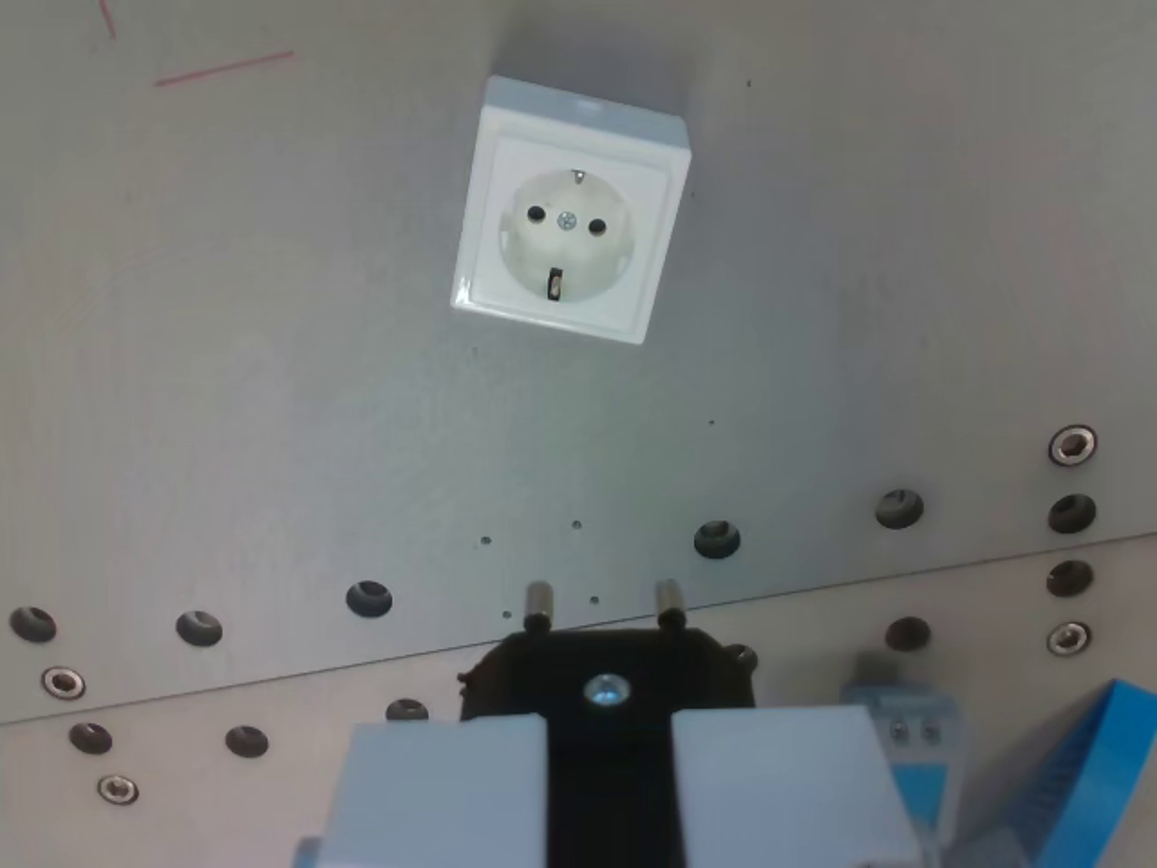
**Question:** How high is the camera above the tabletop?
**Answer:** Approximately 0.361 metres

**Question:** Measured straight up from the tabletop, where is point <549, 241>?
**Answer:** Approximately 0.034 metres

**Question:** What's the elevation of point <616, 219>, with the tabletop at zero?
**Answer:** Approximately 0.039 metres

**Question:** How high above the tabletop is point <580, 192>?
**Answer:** Approximately 0.038 metres

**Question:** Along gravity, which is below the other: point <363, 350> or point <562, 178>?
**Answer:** Point <363, 350>

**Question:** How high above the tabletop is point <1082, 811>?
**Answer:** Approximately 0.031 metres

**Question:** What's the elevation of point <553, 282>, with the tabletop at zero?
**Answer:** Approximately 0.044 metres

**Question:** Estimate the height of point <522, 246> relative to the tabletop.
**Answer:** Approximately 0.038 metres

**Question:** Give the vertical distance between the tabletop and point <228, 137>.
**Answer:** Approximately 0.000 metres

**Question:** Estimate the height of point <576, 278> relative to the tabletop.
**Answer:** Approximately 0.040 metres

